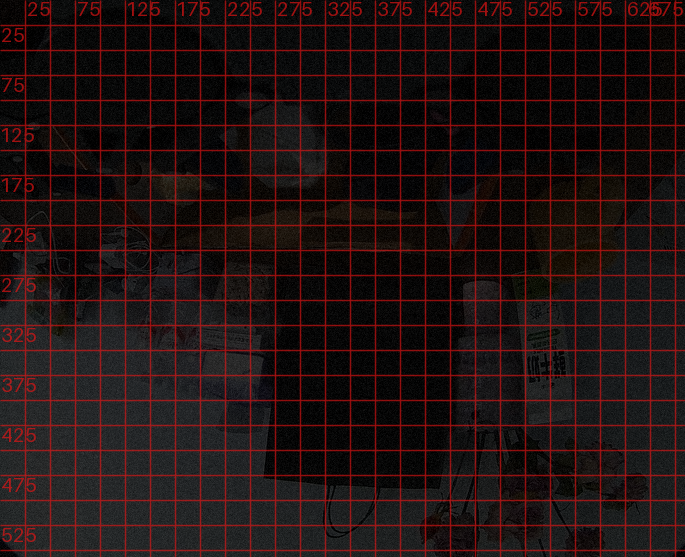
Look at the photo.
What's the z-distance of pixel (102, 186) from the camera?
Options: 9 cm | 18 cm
18 cm
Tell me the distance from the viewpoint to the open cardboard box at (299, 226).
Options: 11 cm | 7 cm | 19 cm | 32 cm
32 cm
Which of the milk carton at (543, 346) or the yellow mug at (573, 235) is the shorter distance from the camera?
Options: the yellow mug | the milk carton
the yellow mug
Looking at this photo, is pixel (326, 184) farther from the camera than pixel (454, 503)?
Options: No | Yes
No
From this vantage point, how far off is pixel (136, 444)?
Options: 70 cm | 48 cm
48 cm
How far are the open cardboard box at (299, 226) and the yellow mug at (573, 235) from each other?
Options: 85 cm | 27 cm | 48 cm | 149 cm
27 cm
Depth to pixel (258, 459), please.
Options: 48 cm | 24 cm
48 cm
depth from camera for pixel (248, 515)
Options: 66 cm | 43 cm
43 cm
